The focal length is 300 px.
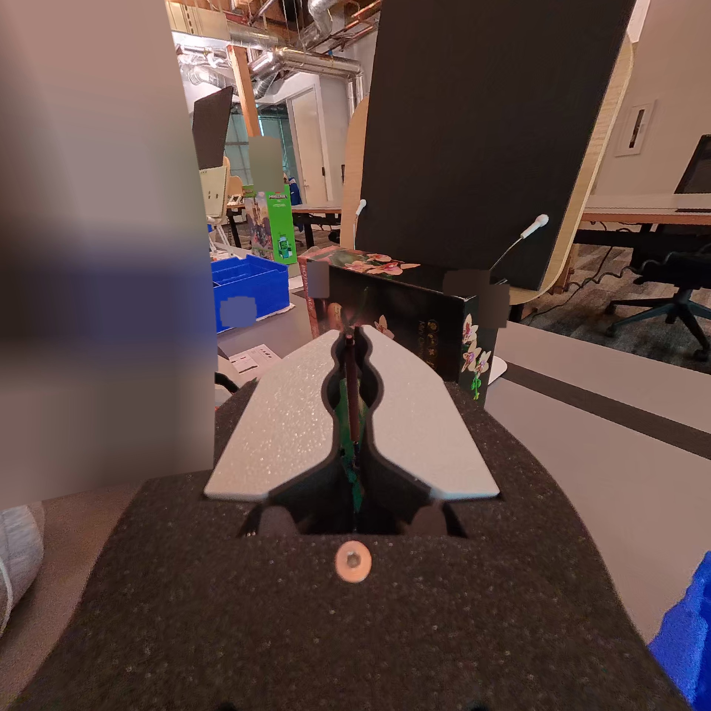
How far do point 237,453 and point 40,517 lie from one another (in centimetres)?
37.2

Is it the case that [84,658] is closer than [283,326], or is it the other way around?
[84,658]

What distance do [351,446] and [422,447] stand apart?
112 mm

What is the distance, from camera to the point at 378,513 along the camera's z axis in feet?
0.82

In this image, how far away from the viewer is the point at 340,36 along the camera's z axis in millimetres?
4531

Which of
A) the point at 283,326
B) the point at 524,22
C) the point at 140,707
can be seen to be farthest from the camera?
the point at 283,326

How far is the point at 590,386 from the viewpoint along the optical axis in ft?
1.37

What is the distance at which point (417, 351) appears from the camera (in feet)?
0.97

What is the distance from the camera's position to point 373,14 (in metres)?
3.85

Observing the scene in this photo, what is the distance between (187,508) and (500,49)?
1.427 feet

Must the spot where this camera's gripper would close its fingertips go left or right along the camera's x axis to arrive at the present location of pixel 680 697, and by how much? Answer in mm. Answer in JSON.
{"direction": "right", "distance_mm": 45}

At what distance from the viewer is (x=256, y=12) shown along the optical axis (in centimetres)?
409.6

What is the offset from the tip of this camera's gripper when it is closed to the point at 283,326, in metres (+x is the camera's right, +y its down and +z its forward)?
(-0.163, -0.056, 0.533)

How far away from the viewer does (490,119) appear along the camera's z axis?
304mm

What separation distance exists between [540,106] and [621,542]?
387 millimetres

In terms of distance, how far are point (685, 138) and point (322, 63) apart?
4.97 metres

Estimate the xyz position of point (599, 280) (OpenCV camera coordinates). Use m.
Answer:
(2.101, -0.645, 2.566)

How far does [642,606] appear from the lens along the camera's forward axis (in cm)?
21.2

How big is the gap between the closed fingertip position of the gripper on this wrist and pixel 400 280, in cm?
15.9

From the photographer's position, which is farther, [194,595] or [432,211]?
[432,211]

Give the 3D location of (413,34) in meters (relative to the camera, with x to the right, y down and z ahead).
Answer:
(0.068, -0.379, 0.352)

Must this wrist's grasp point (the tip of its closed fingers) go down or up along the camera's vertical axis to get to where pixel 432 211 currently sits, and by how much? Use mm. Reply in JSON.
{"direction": "up", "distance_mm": 167}

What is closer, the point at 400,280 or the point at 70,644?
the point at 70,644

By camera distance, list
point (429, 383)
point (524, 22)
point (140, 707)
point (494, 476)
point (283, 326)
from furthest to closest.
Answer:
1. point (283, 326)
2. point (524, 22)
3. point (429, 383)
4. point (494, 476)
5. point (140, 707)

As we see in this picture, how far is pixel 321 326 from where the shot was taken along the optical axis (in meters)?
0.43

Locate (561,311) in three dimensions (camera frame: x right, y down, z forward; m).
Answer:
(1.494, -0.319, 2.166)

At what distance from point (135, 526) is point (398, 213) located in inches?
16.86
